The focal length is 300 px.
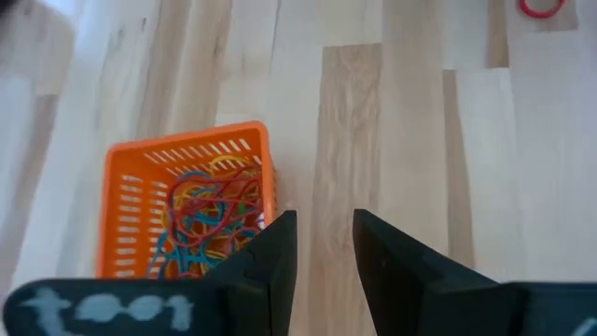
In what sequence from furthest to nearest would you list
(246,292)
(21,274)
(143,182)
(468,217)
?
(21,274) → (143,182) → (468,217) → (246,292)

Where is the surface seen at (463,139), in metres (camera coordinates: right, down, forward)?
(0.112, -0.022, 0.207)

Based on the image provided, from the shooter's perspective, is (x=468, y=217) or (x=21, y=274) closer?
(x=468, y=217)

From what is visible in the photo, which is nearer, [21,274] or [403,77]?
[403,77]

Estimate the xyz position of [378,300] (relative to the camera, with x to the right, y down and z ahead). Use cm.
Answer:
(2.1, 3.5, 8.2)

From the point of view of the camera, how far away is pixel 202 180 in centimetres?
22.1

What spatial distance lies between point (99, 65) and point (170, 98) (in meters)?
0.10

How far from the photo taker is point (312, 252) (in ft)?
0.70

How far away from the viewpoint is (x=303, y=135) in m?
0.23

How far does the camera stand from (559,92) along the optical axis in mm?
199

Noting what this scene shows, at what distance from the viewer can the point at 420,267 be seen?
66 millimetres

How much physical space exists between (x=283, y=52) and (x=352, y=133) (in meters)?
0.09

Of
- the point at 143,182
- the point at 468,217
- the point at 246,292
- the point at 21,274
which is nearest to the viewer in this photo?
the point at 246,292

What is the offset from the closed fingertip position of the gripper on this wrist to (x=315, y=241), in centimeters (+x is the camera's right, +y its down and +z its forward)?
(0.1, 3.0, 10.4)

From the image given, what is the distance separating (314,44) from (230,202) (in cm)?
14.5

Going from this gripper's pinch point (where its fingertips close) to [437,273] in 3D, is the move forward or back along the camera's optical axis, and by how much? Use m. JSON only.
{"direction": "back", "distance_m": 0.047}

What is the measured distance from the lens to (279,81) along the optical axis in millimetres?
248

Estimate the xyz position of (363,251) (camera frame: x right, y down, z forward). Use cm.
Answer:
(1.9, 2.5, 9.2)

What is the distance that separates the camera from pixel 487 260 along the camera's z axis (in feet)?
0.61

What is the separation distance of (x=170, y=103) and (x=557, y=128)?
29.5cm

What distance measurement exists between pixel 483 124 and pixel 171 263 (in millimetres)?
241

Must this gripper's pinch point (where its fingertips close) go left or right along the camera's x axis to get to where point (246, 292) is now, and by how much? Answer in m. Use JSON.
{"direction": "left", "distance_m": 0.017}

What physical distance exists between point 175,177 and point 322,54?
15.2cm

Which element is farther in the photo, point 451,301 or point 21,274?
point 21,274

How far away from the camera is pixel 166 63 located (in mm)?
279

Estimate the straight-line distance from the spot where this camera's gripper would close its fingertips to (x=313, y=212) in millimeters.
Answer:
109

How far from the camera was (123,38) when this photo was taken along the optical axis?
0.980ft
